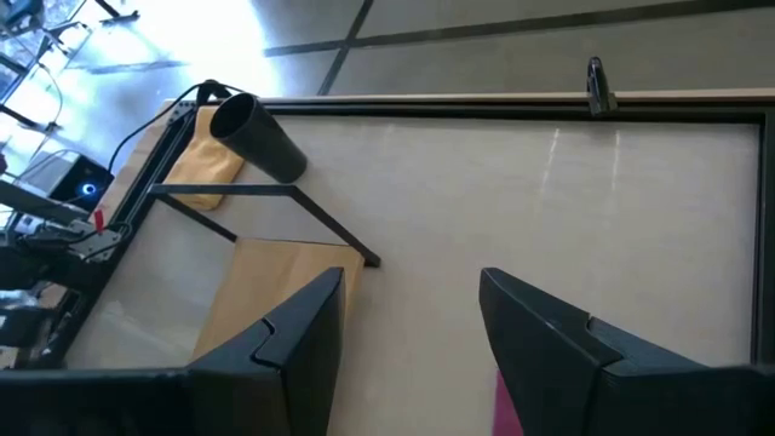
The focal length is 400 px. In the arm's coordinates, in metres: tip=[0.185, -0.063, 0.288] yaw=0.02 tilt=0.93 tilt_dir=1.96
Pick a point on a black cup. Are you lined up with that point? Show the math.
Black cup: pixel (246, 128)
Where the gripper would land if lowered straight down: (546, 383)
Gap right in the picture ≈ -0.288 m
Gap up in the picture ≈ 0.293 m
Picture right, in the arm's axes = (cos(yaw), sin(yaw)) = (cos(0.02), sin(0.02)) = (1.000, 0.020)
Picture up, in the arm's axes = (-sin(yaw), cos(yaw)) = (-0.020, 1.000)
Move = gap right · picture right + gap up · picture up = -0.288 · (1.000, 0.020) + 0.293 · (-0.020, 1.000) = (-0.294, 0.287) m
Target = tip + move = (0.185, -0.063) + (-0.294, 0.287) = (-0.109, 0.224) m
Length of the move = √((-0.294)² + 0.287²) = 0.411 m
Lined up (within 0.02 m)? 0.411 ≥ 0.02, so no
